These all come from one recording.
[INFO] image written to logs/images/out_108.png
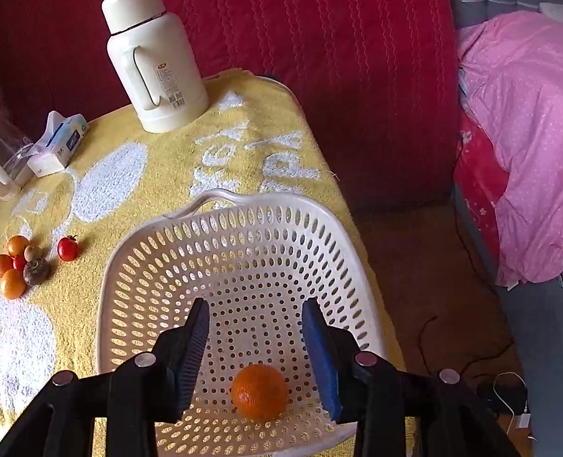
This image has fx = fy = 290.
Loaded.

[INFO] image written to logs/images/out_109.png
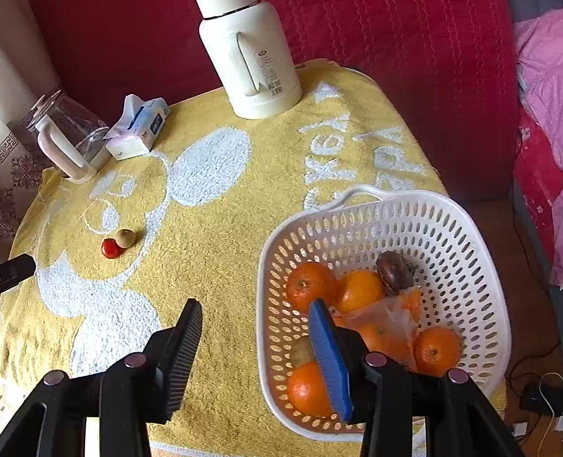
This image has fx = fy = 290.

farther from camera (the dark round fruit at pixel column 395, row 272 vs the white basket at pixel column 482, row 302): the dark round fruit
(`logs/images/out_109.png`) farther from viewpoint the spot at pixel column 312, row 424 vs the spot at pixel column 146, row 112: the spot at pixel column 146, row 112
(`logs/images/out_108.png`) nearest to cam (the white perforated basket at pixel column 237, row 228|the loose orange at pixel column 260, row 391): the loose orange
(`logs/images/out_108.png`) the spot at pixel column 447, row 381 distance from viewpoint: 0.065 meters
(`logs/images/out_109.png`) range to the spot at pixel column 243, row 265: 0.294 meters
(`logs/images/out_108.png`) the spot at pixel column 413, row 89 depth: 0.835 meters
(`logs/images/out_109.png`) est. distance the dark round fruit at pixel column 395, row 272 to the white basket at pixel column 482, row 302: 0.076 meters
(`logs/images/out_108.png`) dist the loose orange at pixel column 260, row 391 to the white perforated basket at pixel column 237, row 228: 0.117 meters
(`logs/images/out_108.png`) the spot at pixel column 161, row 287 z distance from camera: 0.210 meters
